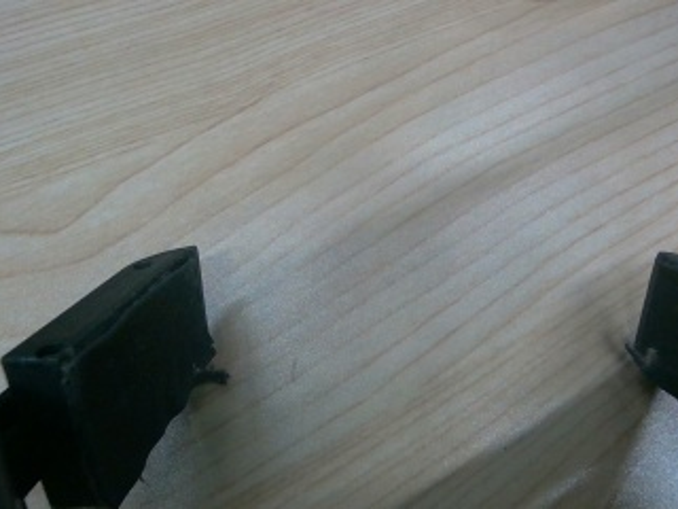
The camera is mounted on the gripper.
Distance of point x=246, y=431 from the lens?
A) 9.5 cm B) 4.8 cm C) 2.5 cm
A)
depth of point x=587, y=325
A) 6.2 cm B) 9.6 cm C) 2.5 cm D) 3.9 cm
B)
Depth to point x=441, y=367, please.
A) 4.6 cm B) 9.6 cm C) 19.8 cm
B)
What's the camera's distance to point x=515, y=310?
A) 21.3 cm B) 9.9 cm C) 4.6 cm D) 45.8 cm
B)
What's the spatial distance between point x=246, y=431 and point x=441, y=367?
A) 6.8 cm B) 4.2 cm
B)
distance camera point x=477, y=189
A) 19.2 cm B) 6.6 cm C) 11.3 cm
C)
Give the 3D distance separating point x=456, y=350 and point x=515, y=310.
1.6 cm
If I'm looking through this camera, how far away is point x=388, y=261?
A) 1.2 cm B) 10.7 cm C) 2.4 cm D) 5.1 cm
B)
